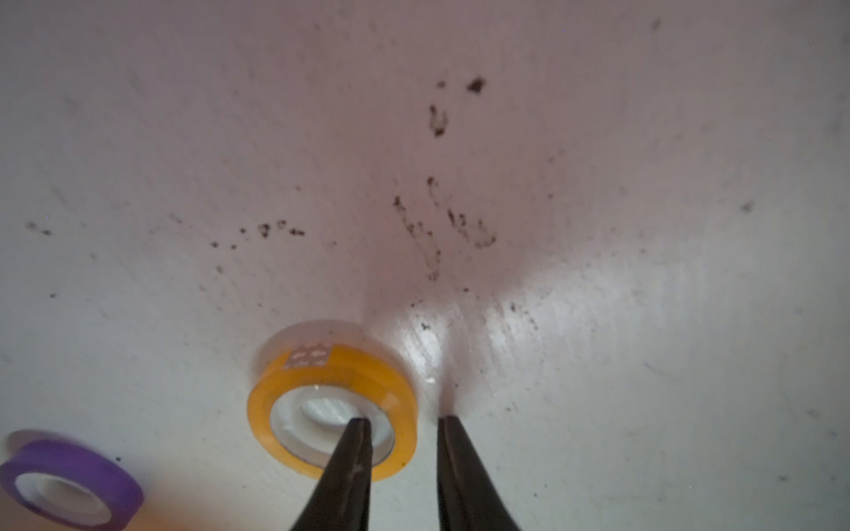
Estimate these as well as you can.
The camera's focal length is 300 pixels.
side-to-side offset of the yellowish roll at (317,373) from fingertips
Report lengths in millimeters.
27 to the left
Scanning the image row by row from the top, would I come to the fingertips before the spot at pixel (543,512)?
yes
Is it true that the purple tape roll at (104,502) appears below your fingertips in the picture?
yes
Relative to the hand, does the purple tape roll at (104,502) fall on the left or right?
left
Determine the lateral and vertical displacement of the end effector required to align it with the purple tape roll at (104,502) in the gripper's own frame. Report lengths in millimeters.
135 to the left / 56 down
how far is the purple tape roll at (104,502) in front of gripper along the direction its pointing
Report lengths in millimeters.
9
